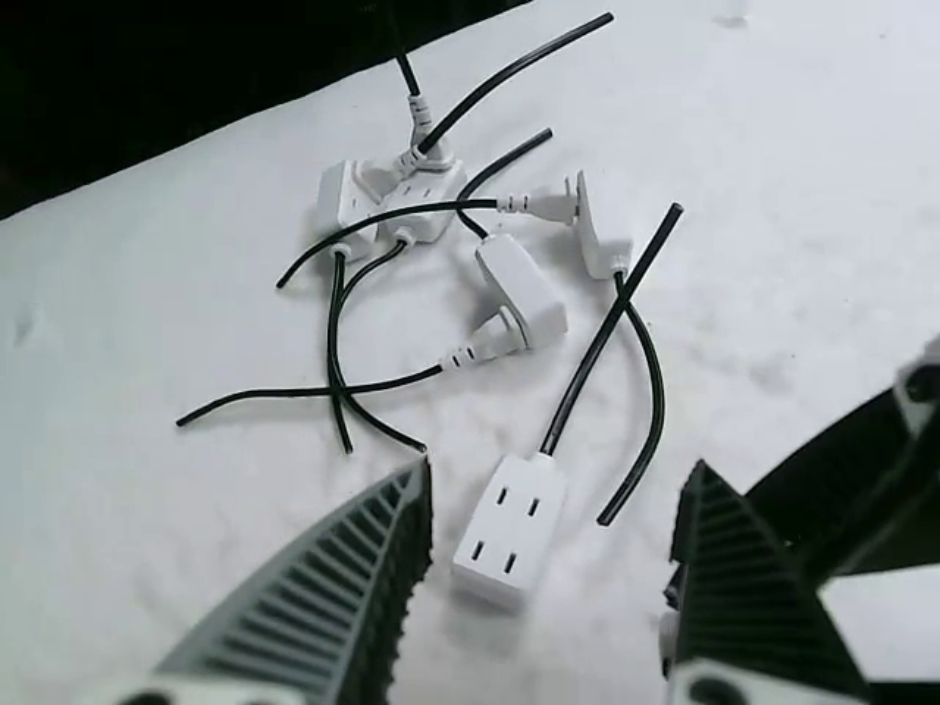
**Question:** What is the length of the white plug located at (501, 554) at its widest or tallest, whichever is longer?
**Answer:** Roughly 0.057 m.

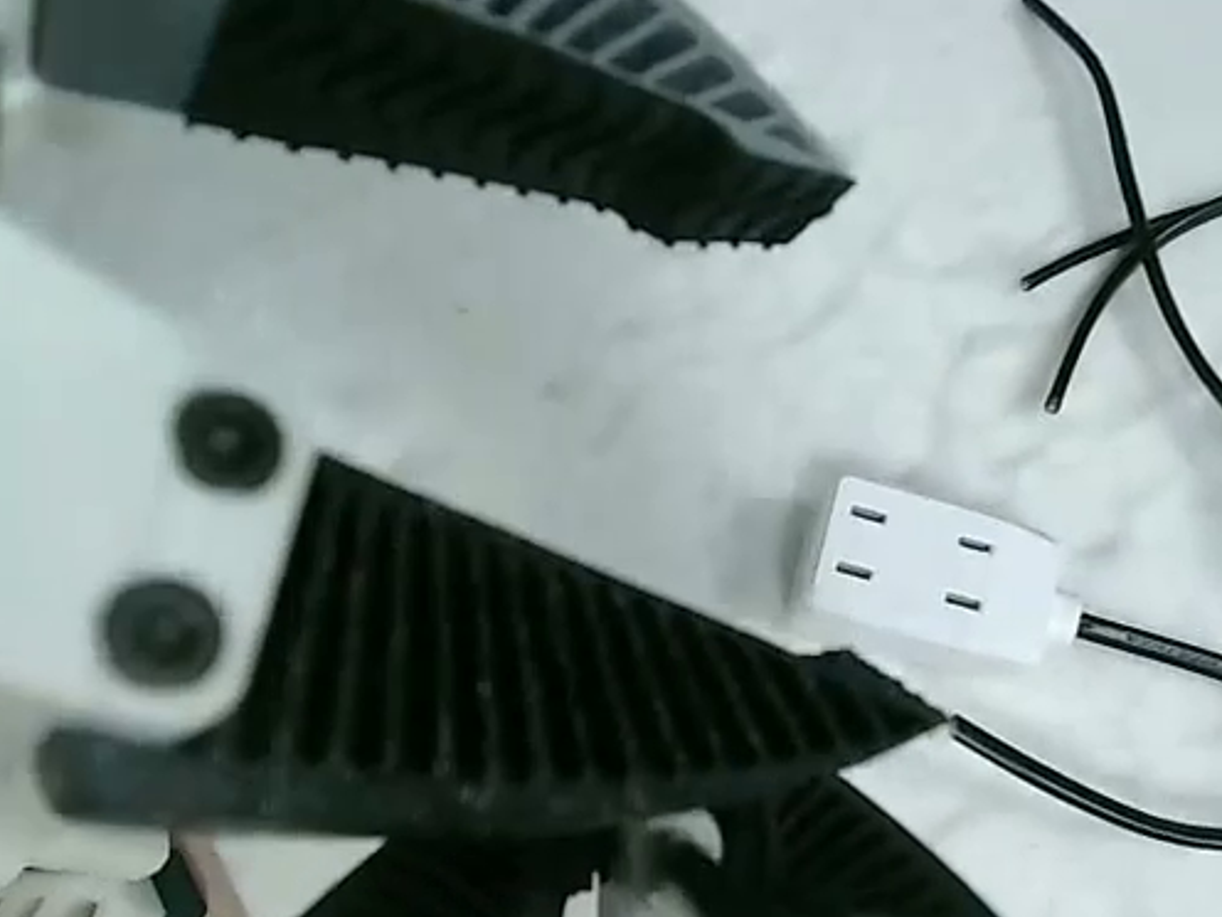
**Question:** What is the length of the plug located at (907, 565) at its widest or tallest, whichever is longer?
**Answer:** Roughly 0.056 m.

